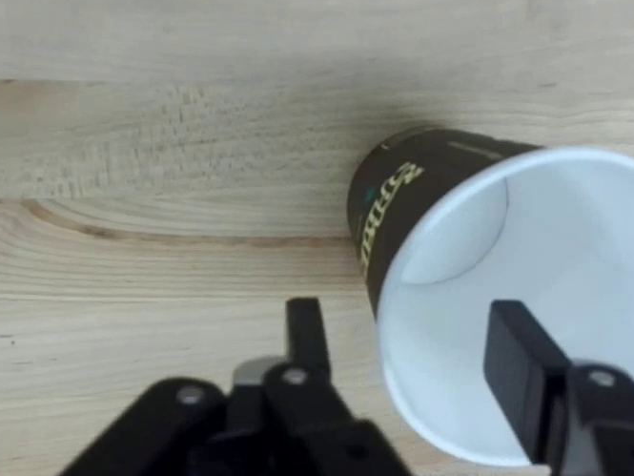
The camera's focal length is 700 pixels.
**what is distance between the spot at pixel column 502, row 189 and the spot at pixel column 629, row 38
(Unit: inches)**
2.8

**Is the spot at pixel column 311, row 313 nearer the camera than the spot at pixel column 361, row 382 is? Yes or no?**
yes

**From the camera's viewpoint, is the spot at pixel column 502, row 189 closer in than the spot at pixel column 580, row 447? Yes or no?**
no

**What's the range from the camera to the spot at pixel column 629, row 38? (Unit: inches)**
10.7

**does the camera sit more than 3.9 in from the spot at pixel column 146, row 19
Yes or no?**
yes

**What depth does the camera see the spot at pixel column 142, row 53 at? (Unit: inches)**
9.6

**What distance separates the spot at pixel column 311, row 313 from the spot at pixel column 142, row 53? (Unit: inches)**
5.3

